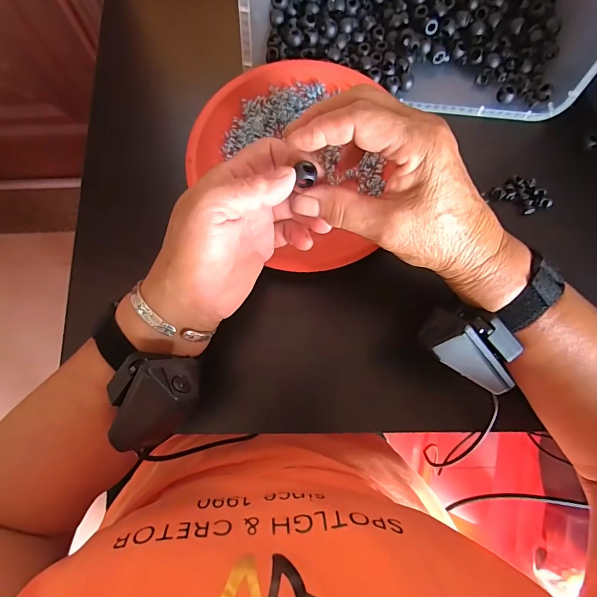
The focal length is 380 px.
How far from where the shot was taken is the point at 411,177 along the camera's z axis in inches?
8.38

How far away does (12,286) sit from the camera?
1.19 meters

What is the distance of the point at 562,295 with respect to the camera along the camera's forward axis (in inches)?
9.56

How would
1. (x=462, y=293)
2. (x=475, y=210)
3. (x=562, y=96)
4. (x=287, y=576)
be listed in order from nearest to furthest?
(x=287, y=576) → (x=475, y=210) → (x=462, y=293) → (x=562, y=96)

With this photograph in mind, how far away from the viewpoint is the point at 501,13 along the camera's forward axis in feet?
1.20

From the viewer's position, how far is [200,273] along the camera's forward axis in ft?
0.71

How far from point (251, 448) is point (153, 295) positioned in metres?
0.18

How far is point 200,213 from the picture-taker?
20.6 cm

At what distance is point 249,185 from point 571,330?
21.7cm

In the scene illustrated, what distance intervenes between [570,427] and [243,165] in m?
0.28

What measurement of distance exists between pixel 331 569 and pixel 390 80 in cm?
38.6

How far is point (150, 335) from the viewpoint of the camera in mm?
227

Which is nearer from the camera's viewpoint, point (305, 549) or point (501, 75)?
point (305, 549)

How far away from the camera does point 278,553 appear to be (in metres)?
0.21

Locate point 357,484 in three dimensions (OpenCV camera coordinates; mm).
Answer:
(44, 141, 287)

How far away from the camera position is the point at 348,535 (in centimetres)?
21.6

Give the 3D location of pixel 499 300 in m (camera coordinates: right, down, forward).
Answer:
(0.124, 0.002, 0.241)

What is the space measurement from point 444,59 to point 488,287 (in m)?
0.26

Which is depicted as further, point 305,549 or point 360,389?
point 360,389

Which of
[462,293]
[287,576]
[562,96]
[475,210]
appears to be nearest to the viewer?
[287,576]

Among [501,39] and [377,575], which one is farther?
[501,39]

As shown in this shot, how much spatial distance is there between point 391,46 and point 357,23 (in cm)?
3.9

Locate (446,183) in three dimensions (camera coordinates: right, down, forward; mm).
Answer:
(80, -63, 211)
